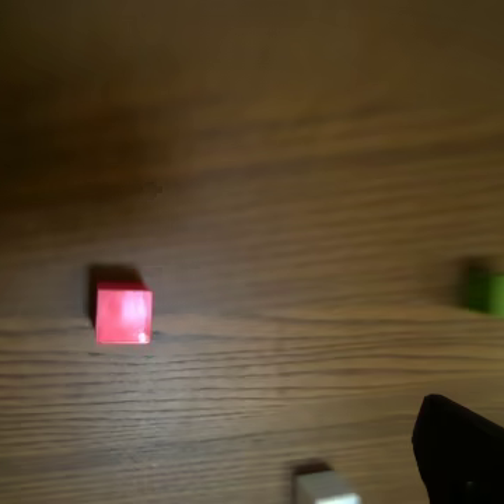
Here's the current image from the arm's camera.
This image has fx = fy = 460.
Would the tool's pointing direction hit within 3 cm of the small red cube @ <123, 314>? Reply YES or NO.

NO.

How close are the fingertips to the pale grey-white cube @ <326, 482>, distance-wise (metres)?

My estimate: 0.216 m.

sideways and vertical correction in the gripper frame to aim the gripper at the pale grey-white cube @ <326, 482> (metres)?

Go 0.074 m right and 0.168 m down.

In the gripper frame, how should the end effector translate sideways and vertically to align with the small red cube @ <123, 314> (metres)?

It's 0.040 m left and 0.051 m down in the gripper's frame.

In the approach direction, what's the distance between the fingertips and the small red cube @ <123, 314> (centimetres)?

Around 11.2 cm forward.

